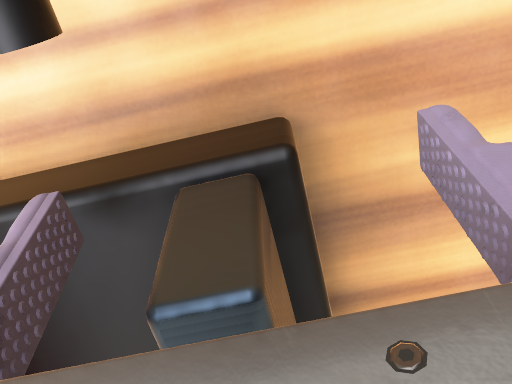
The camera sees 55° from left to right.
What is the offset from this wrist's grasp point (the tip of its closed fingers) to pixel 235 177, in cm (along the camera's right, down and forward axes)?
(-0.2, -0.1, 1.3)

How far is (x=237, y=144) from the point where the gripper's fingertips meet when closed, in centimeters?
2.8

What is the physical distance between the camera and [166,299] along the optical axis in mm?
117

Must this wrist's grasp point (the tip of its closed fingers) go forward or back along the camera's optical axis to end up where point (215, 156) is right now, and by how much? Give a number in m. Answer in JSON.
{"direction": "forward", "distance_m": 0.020}

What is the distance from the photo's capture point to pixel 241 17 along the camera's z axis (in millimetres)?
178

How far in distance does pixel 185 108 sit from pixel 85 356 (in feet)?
0.376

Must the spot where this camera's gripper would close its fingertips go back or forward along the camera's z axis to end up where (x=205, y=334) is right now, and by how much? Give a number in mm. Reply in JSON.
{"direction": "back", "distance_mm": 35}

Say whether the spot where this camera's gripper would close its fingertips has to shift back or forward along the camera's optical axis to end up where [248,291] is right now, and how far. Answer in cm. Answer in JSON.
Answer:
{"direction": "back", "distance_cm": 3.9}

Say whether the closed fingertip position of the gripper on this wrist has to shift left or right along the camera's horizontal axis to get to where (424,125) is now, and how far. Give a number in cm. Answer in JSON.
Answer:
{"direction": "right", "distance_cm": 5.2}

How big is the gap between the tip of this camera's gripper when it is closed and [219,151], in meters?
0.026

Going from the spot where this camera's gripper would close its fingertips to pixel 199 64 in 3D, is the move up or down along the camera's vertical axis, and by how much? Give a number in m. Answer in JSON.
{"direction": "up", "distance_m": 0.044}

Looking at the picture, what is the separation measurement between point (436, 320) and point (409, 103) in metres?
0.149

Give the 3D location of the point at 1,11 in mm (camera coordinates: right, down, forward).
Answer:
(-55, -39, 106)

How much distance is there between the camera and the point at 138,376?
64 millimetres

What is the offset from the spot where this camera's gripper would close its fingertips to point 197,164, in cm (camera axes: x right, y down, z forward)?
(-1.6, -0.5, 1.8)

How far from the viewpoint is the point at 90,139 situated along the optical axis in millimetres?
200

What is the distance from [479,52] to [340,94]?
0.178ft

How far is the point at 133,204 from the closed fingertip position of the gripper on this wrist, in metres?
0.046

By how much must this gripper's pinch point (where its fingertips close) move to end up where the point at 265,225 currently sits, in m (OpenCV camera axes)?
(0.008, 0.015, 0.001)

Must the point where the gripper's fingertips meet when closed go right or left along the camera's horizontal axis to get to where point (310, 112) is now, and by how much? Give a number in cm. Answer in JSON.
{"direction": "right", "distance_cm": 2.7}
